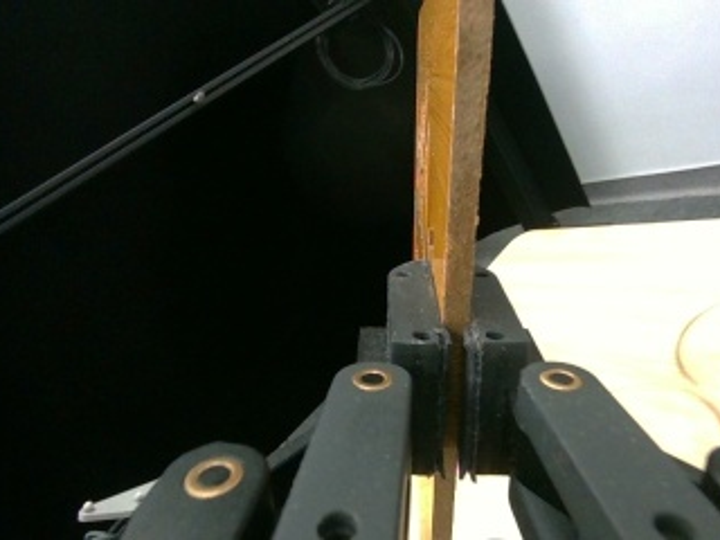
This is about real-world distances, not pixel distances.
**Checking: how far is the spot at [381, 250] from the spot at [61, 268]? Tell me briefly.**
Looks like 833mm.

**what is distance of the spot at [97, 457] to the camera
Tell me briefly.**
Roughly 1174mm from the viewpoint.

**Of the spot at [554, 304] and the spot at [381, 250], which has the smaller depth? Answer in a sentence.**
The spot at [554, 304] is nearer.

